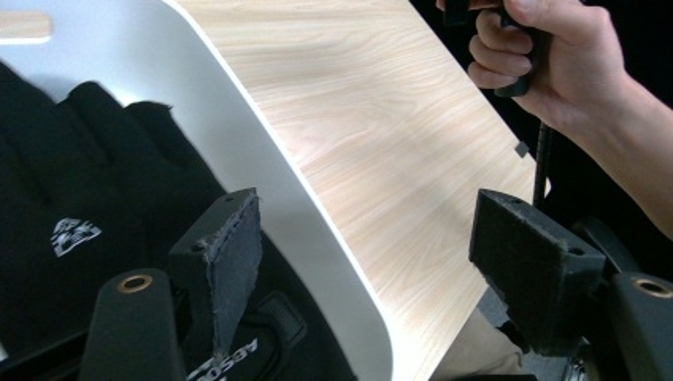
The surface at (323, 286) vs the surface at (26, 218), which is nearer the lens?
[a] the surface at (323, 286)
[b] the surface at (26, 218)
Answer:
[b]
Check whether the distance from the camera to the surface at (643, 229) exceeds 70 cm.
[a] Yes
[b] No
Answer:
[b]
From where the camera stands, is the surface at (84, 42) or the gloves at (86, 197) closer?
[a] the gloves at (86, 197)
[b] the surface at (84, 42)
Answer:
[a]
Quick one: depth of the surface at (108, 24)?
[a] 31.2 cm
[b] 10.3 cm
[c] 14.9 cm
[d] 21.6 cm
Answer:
[d]
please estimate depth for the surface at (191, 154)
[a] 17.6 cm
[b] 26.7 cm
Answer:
[a]
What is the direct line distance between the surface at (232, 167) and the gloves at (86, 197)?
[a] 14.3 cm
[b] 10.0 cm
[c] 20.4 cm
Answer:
[b]
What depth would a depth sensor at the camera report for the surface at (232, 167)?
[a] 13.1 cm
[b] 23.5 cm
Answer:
[b]
